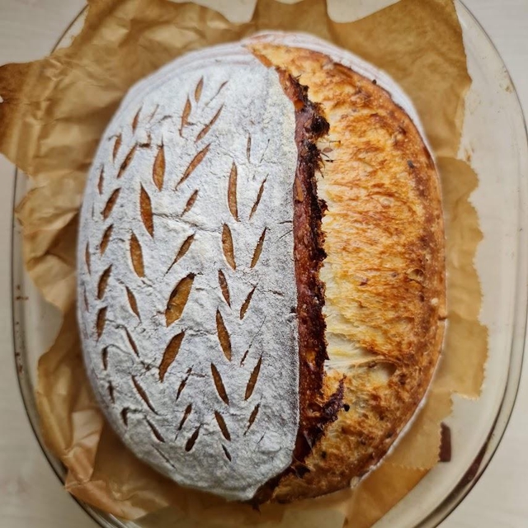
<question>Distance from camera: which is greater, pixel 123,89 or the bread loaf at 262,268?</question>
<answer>pixel 123,89</answer>
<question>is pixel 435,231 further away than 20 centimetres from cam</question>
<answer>yes</answer>
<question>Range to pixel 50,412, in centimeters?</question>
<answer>48.5 centimetres or so.</answer>
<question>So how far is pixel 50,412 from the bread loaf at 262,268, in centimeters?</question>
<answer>My estimate is 16.3 centimetres.</answer>
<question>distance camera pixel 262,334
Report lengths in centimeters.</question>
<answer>42.4 centimetres, roughly.</answer>
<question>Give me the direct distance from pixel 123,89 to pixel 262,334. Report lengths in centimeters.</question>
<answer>The distance is about 19.0 centimetres.</answer>
